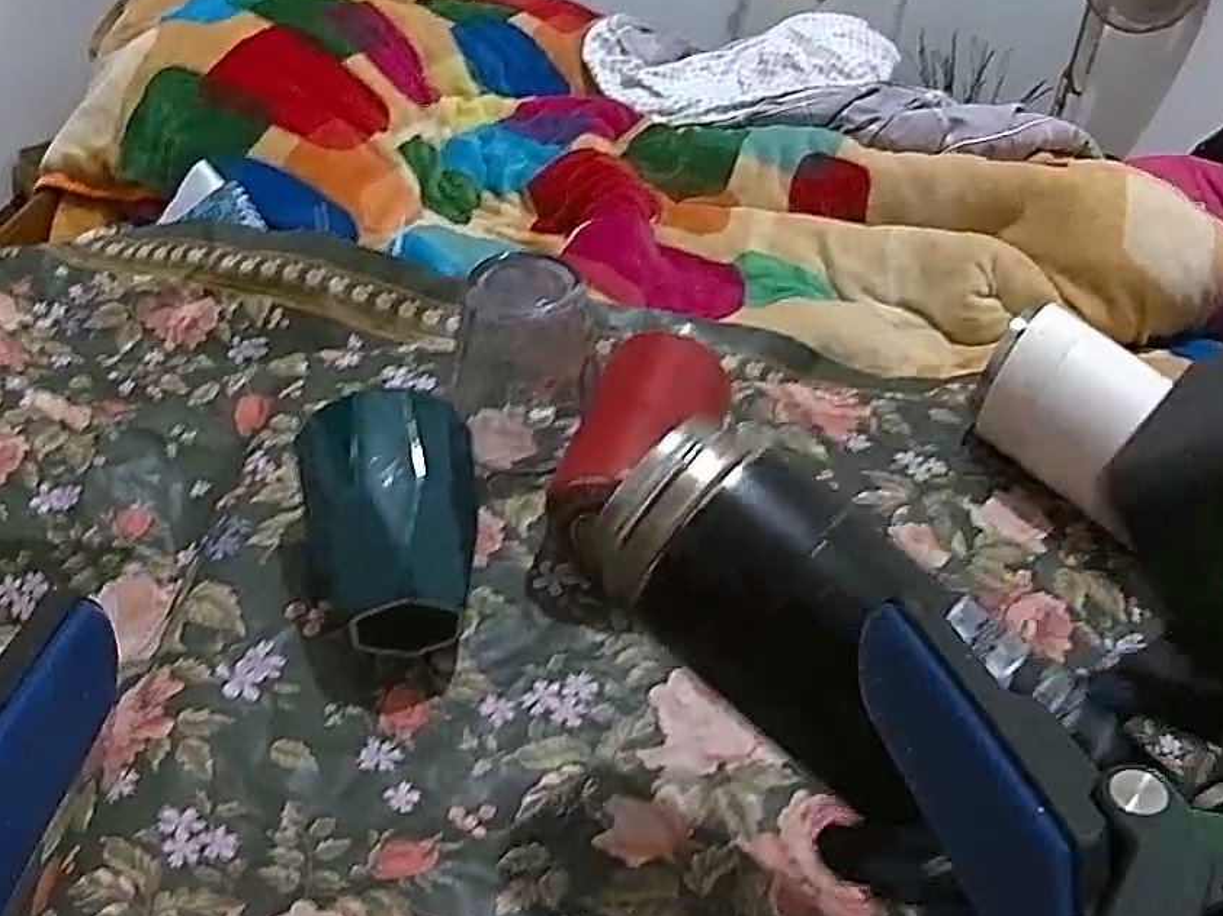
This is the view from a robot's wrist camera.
**Does the teal cup measure less than 8 centimeters in width?**
Yes.

**Does the teal cup need moving right or left to be centred horizontally in the frame?**
Right.

